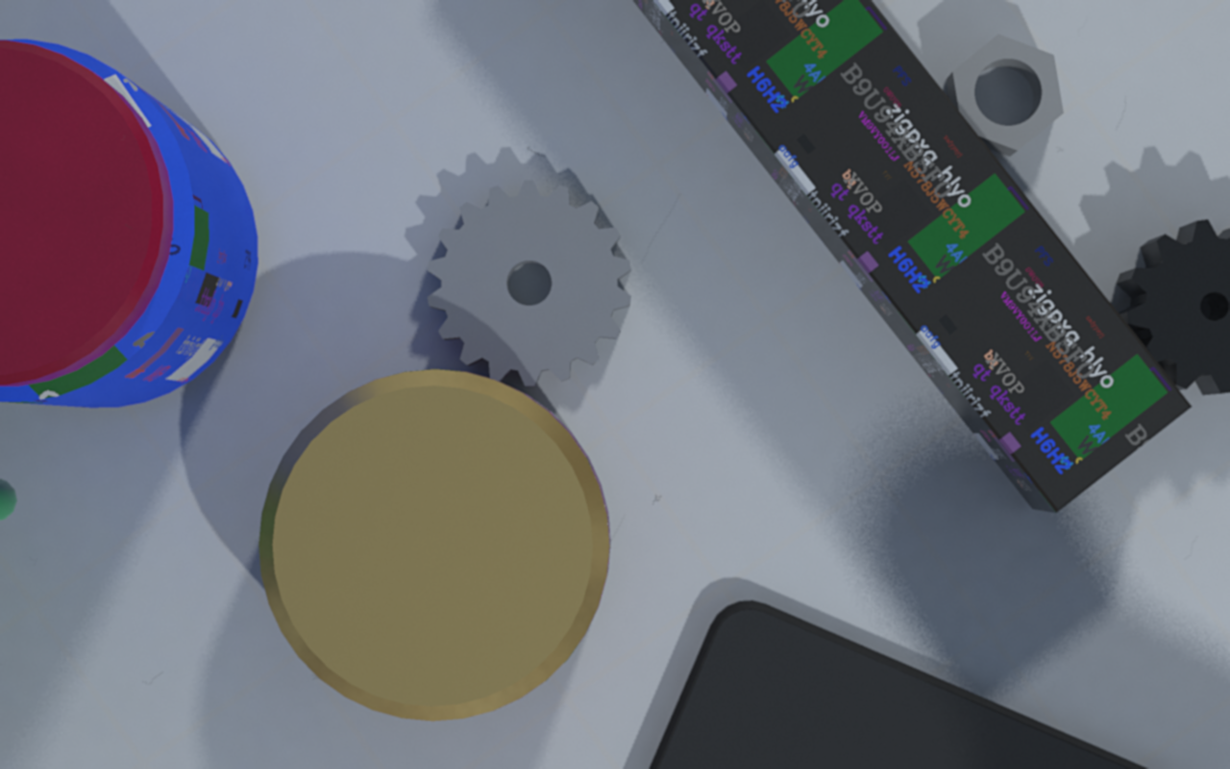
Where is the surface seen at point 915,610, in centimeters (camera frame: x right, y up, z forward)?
(7.6, -5.7, 62.1)

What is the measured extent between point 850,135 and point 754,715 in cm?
14.7

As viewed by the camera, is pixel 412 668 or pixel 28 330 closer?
pixel 28 330

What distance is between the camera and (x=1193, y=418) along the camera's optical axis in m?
0.621

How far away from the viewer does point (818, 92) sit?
23.10 inches

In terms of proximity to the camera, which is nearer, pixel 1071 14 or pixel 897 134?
pixel 897 134

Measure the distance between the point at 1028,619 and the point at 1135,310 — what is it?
0.083 meters

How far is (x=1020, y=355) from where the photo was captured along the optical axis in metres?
0.585

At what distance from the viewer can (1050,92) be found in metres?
0.610

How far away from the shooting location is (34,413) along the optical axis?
0.624m

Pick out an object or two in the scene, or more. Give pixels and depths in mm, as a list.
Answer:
- nut (1034,73): 612 mm
- can (434,545): 587 mm

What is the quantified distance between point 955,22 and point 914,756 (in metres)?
0.186

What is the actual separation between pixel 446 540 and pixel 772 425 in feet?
0.302

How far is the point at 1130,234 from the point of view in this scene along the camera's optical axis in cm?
62.2

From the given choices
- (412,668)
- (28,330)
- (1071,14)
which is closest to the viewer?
(28,330)

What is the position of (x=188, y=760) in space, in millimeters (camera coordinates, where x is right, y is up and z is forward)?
(-108, -96, 621)

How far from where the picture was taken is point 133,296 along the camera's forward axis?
1.668 feet

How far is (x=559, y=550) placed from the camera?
0.587m
